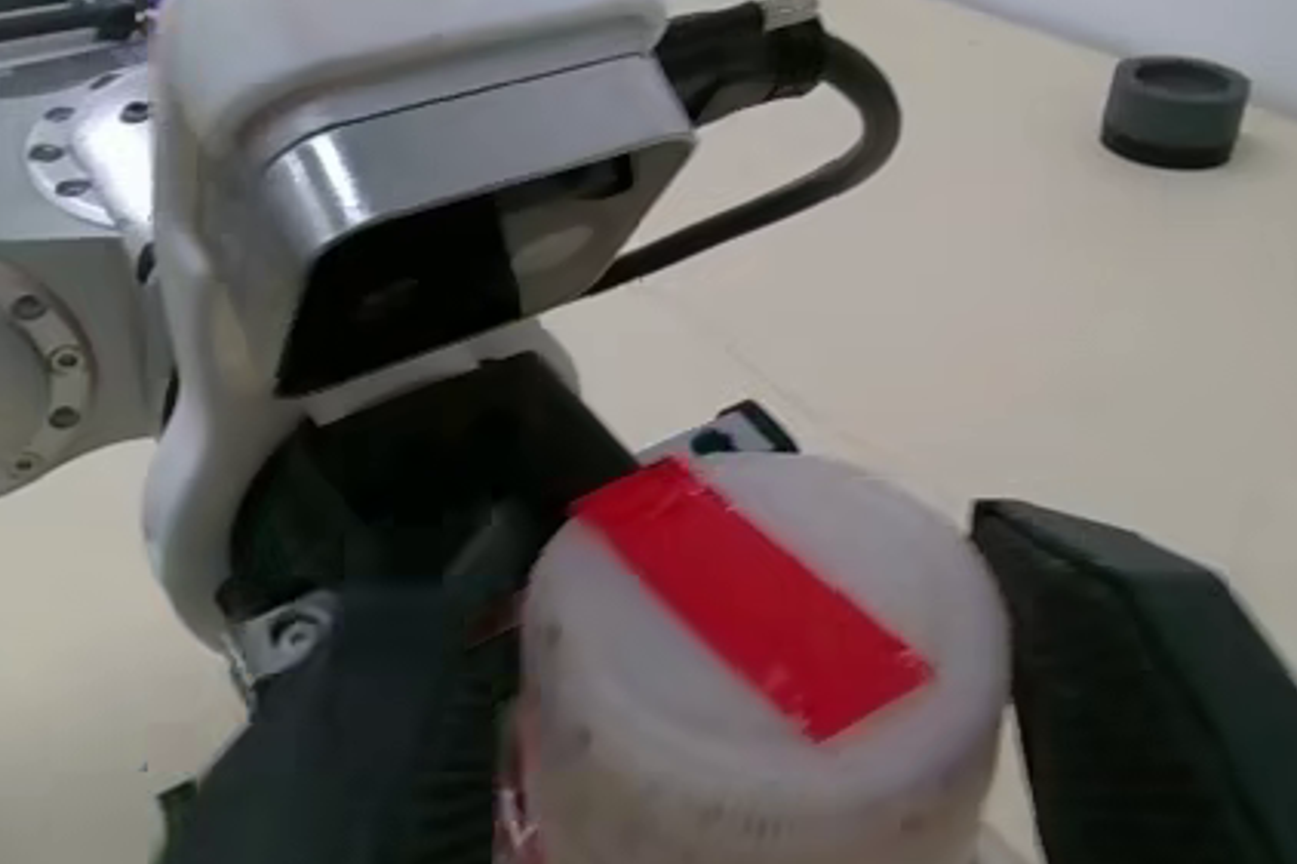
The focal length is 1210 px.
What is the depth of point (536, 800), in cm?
10.0
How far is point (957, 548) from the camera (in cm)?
9.7
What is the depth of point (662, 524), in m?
0.101
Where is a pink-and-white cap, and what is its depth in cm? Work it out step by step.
Pixel: (760, 668)
Endpoints: (524, 724), (1000, 724)
Apparent span = 1000 − 524 = 476 px
Physical span ≈ 3.6 cm
Distance from the camera = focal length × physical span / apparent span = 1210 × 3.6 / 476 = 9.2 cm
